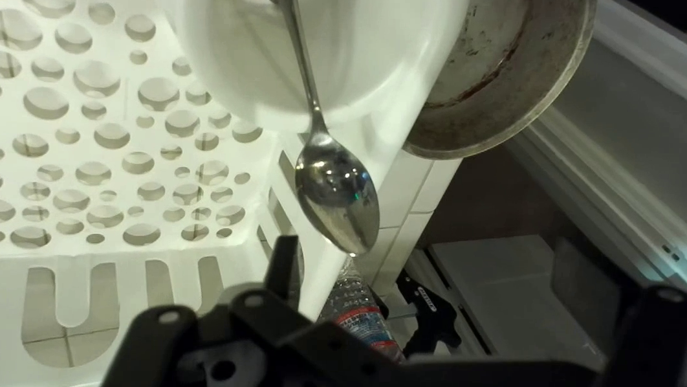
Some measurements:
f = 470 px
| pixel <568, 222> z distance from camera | 284.7 centimetres. |
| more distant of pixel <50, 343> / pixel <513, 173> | Pixel <513, 173>. |
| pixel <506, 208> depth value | 249.1 centimetres. |
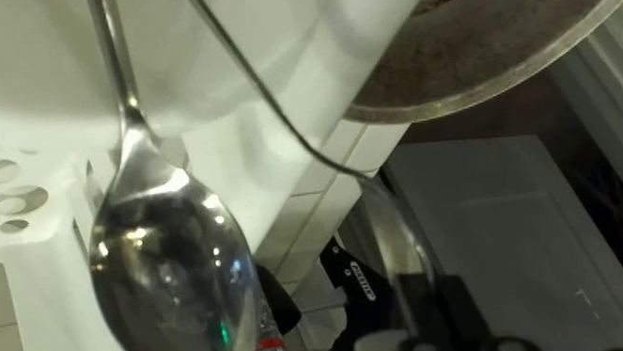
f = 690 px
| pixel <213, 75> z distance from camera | 17.4 centimetres. |
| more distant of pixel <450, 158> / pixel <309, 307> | Pixel <450, 158>. |
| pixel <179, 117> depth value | 17.4 centimetres. |
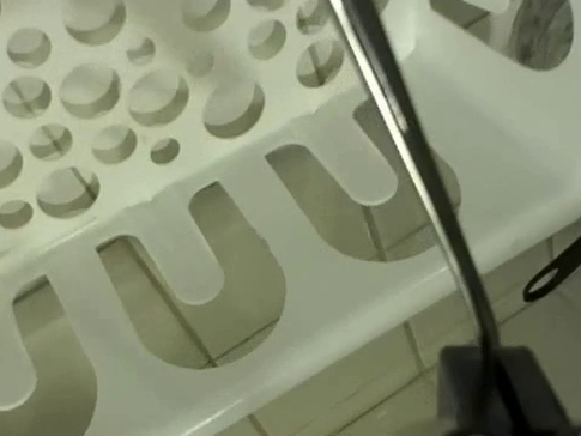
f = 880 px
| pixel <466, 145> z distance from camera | 36.6 centimetres. |
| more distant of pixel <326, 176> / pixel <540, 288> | Pixel <540, 288>. |
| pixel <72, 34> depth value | 32.1 centimetres. |
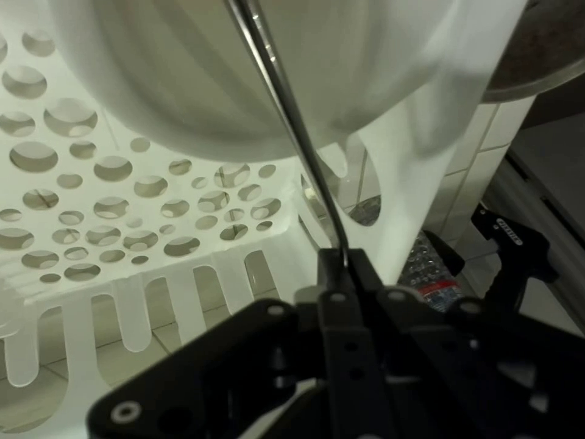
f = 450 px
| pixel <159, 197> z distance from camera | 29.1 centimetres. |
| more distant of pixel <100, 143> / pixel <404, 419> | Pixel <100, 143>. |
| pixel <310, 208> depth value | 31.1 centimetres. |
